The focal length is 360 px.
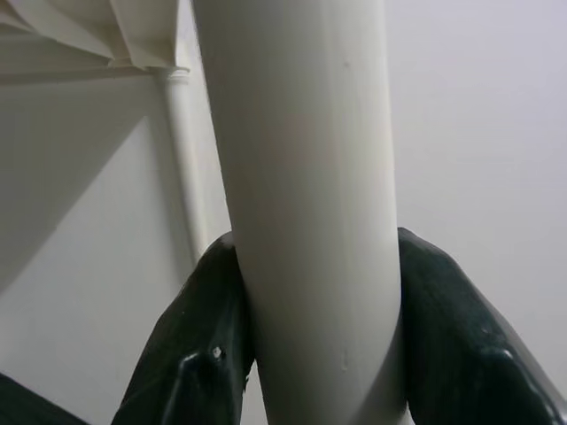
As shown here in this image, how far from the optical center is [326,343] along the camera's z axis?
65 millimetres

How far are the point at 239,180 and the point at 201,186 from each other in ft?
1.364

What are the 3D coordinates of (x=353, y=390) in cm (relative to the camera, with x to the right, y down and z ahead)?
(1.3, 3.4, 6.7)

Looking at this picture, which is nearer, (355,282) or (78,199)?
(355,282)

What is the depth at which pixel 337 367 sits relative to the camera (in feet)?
0.215

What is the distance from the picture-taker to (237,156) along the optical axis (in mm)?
63

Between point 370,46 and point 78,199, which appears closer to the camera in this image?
point 370,46

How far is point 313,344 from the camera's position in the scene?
0.065 meters

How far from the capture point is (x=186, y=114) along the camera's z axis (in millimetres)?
441

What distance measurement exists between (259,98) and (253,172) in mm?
12

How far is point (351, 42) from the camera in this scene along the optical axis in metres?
0.058

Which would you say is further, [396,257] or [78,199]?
[78,199]

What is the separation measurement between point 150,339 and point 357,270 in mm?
39

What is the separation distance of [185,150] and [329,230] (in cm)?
41.8

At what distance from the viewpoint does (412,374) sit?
6.8 centimetres

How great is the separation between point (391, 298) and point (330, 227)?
0.064ft

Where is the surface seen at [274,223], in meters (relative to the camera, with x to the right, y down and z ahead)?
(-0.002, 0.003, 0.062)

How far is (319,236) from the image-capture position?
0.201 ft

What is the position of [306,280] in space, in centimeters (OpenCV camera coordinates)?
(0.4, 1.3, 6.3)

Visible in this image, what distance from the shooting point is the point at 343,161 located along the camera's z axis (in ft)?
0.198
